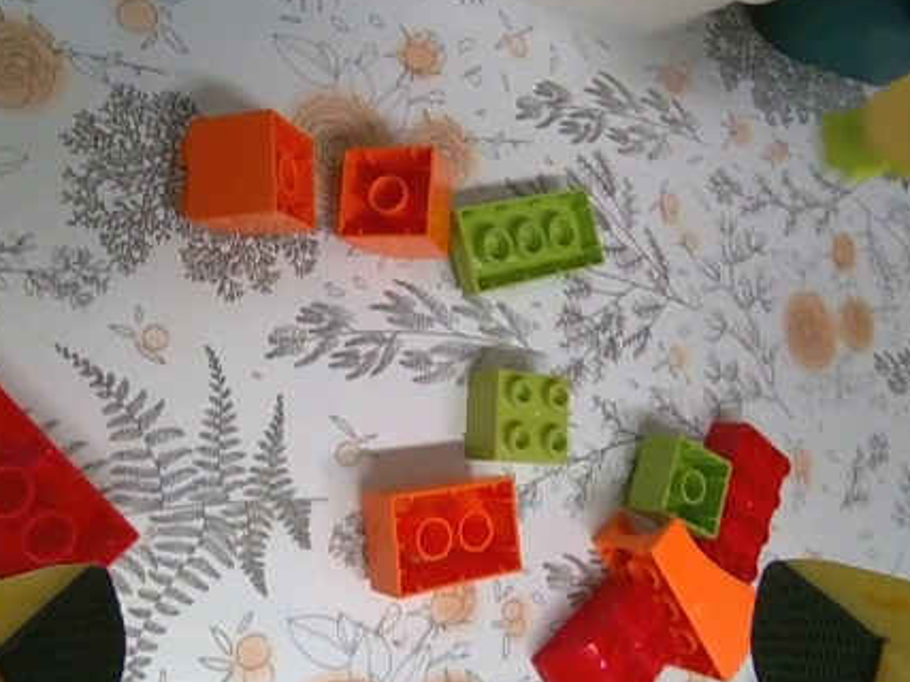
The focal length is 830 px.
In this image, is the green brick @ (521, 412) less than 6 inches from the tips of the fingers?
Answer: no
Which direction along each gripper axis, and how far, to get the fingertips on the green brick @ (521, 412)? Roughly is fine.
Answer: The gripper should go 1 inch right, 4 inches down and 7 inches forward.
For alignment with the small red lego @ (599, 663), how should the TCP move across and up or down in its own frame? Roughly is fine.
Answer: You'd go 2 inches right and 7 inches down.
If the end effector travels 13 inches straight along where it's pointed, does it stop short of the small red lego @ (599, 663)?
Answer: no
